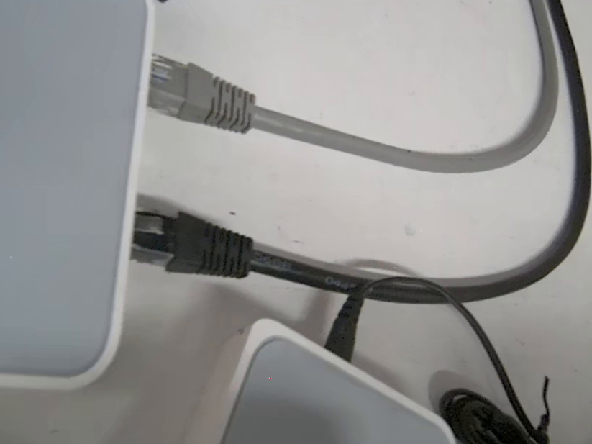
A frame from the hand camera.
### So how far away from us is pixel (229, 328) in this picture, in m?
Approx. 0.137m

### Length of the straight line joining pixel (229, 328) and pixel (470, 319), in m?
Approx. 0.097m

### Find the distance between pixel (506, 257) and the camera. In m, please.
Approx. 0.211m

